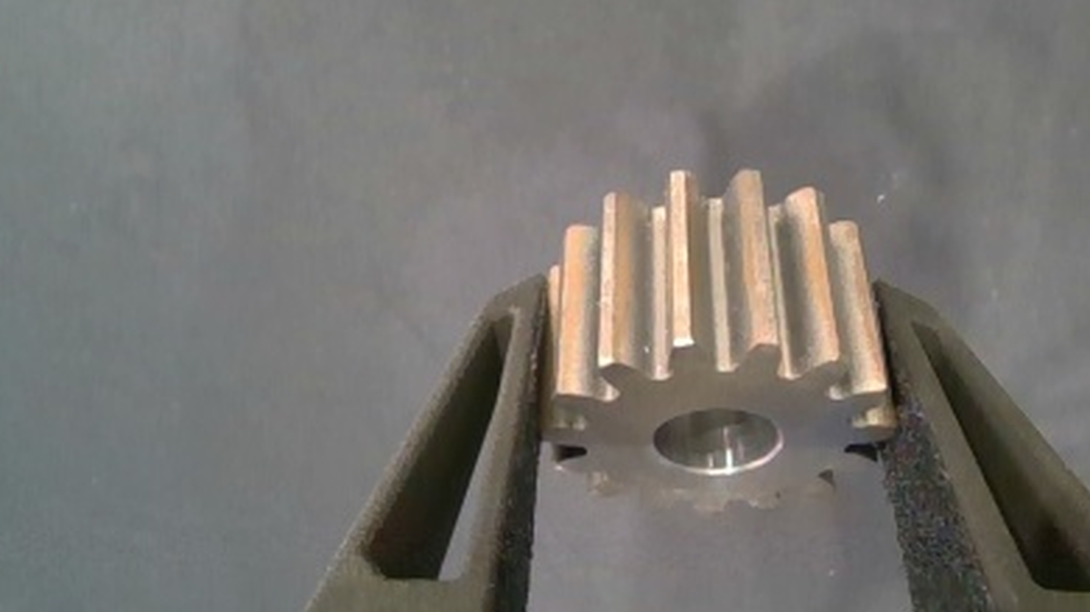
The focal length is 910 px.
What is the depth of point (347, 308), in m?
0.318
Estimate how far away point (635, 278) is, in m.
0.108
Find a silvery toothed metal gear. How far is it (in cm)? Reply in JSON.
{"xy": [719, 378], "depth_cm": 10.3}
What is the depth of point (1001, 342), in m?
0.293
